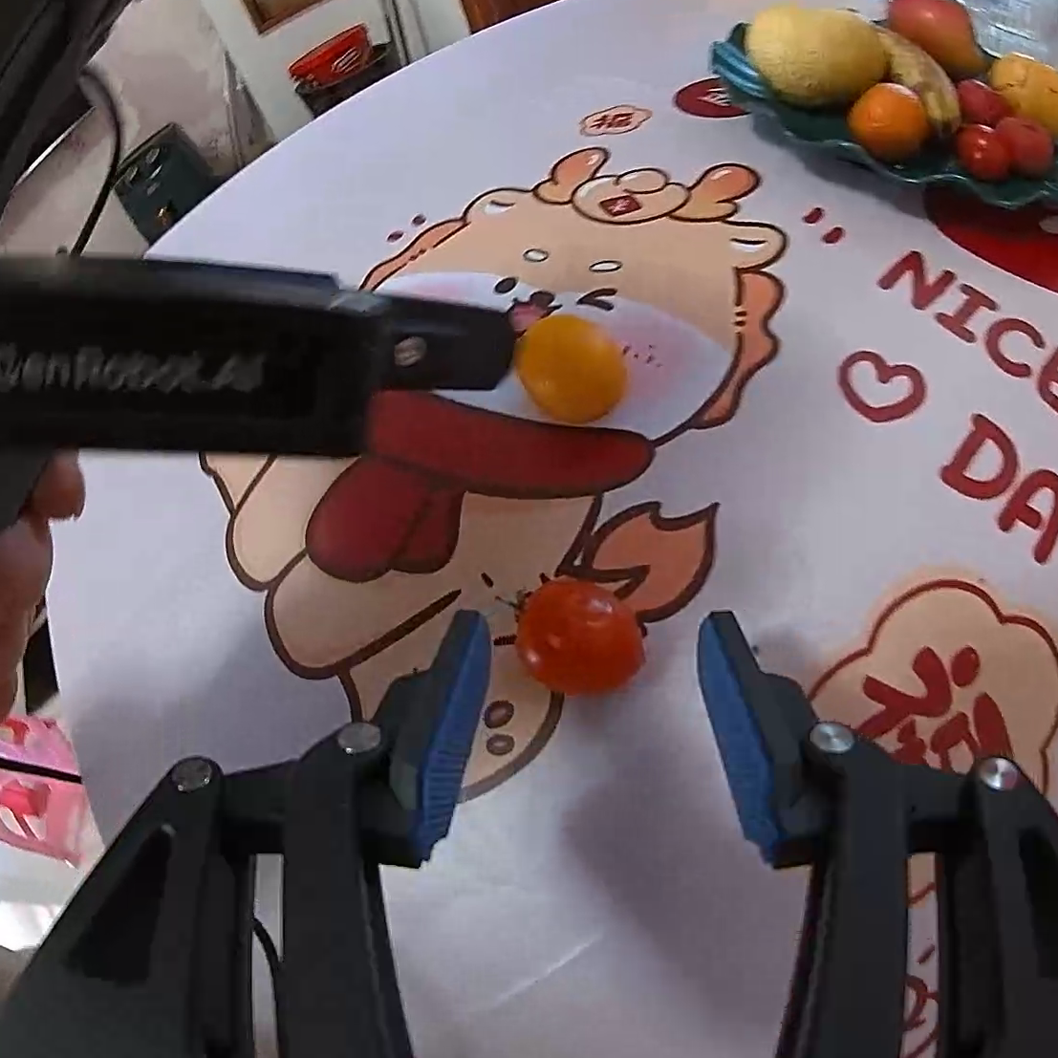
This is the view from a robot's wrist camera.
To close the gap between the banana near x=912, y=68 and the orange-red tomato-like fruit near x=577, y=636 by moving only the banana near x=912, y=68, which way should the arm slide it in the image, left or right?
Answer: left
If you nudge a selection box from the banana near x=912, y=68 to the orange-red tomato-like fruit near x=577, y=636 on this image using arrow keys, do you press right or left?
Answer: left
Suppose scene points in front of the lens get negative z values. Which object's z is the minimum of the two, the banana near x=912, y=68 or the orange-red tomato-like fruit near x=577, y=636?
Answer: the banana
Would the orange-red tomato-like fruit near x=577, y=636 lead if the orange-red tomato-like fruit near x=577, y=636 and the banana near x=912, y=68 got reeled in toward the camera together?
Answer: yes
